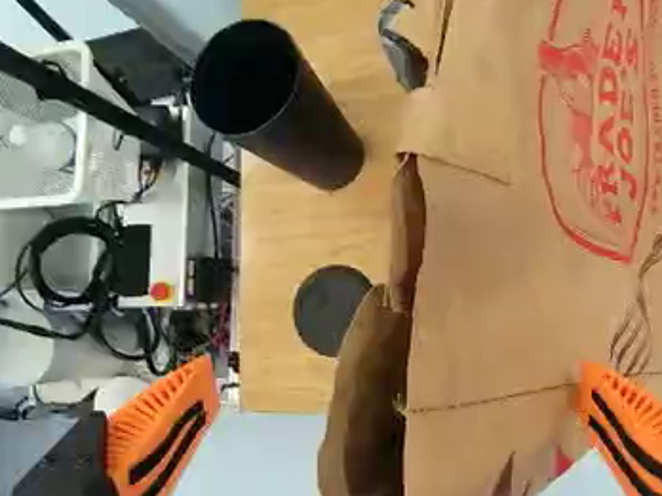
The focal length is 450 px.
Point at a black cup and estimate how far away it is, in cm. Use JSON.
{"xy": [257, 94], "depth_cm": 38.3}
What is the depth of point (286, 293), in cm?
48.5
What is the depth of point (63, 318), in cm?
73.2
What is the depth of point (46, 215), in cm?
82.9
